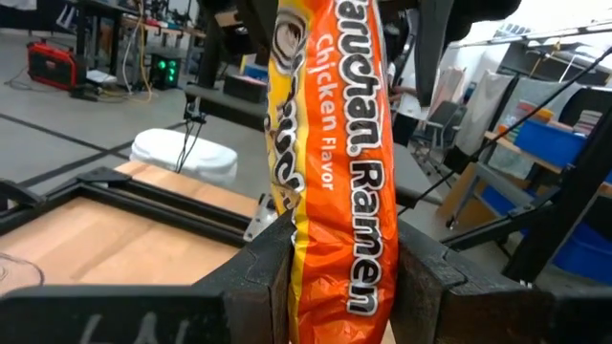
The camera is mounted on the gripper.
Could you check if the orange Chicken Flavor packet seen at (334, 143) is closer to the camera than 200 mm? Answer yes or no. yes
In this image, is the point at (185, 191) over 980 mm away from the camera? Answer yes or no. no
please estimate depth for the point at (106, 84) 3536 mm
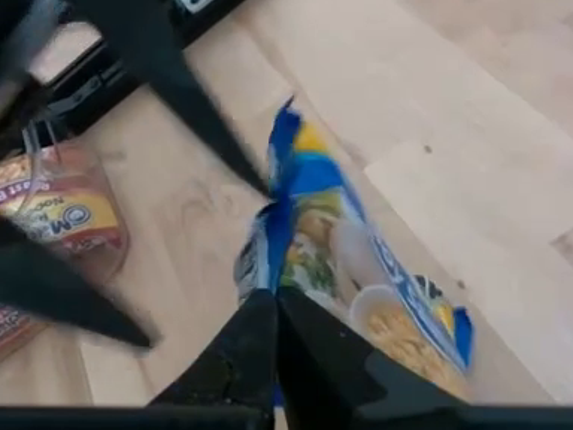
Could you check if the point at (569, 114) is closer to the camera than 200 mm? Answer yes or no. no
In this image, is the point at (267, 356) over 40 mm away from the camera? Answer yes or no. yes
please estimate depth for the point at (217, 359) 69 mm
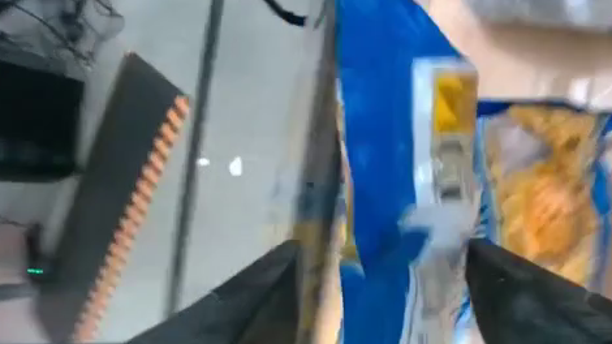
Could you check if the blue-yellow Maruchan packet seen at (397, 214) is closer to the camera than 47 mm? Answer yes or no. no
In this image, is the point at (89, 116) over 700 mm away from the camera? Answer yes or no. yes
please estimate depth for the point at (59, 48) 1945 mm
